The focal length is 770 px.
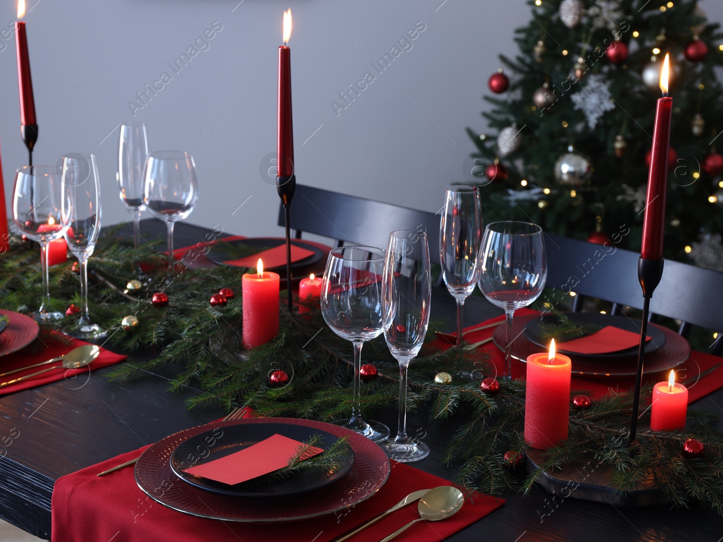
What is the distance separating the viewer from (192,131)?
3.63 m

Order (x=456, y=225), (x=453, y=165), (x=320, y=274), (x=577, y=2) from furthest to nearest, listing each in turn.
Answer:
(x=453, y=165)
(x=577, y=2)
(x=320, y=274)
(x=456, y=225)

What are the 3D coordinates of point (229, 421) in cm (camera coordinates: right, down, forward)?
(-14, 16, 84)

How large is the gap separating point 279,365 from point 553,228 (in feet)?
5.70

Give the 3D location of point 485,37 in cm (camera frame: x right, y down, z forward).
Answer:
(51, -95, 312)

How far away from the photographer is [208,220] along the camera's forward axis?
148 inches

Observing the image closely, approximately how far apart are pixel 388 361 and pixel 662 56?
5.83 feet

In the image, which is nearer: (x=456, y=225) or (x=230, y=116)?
(x=456, y=225)

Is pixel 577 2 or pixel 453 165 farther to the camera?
pixel 453 165

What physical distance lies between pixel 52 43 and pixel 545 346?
130 inches

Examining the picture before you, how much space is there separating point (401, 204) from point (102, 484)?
109 inches

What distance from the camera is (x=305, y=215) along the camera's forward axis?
6.65ft

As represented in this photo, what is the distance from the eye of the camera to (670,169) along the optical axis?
2.44 m

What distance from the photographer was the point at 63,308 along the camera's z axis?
1284 millimetres

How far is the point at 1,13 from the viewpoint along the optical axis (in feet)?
12.2

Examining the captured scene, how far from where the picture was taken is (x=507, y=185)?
2.72 m

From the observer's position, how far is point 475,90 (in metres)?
3.18

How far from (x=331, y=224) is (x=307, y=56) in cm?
170

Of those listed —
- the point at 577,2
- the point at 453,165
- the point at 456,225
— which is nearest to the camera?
the point at 456,225

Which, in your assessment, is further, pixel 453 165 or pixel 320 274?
pixel 453 165

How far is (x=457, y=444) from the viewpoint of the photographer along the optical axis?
834 mm

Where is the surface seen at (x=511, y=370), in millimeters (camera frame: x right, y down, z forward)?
(209, 139, 1064)

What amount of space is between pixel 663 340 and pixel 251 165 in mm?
2716
